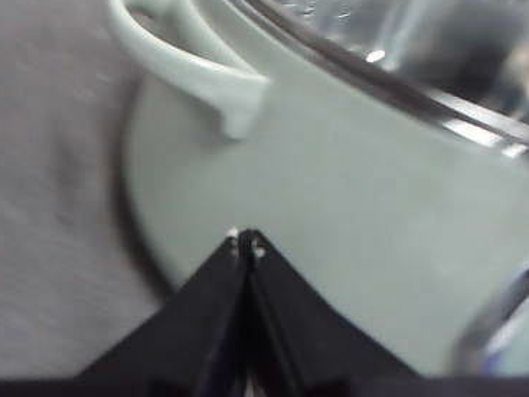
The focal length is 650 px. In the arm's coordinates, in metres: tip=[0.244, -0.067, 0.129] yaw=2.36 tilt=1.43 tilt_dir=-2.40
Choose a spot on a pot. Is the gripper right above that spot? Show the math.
Pot: at (350, 192)
Where the gripper would land: below the image
Offset right in the image ≈ 0.039 m
Offset up in the image ≈ 0.060 m
Image right, in the arm's axes = (cos(yaw), sin(yaw)) = (cos(2.36), sin(2.36)) = (-0.710, 0.704)
Image up, in the arm's axes = (-sin(yaw), cos(yaw)) = (-0.704, -0.710)
Move = offset right * image right + offset up * image up = 0.039 * (-0.710, 0.704) + 0.060 * (-0.704, -0.710) = (-0.070, -0.015) m
New position = tip + move = (0.244, -0.067) + (-0.070, -0.015) = (0.174, -0.082) m
Distance to move = sqrt((-0.070)^2 + (-0.015)^2) = 0.072 m
Lined up (within 0.02 m)? 0.072 >= 0.02, so no
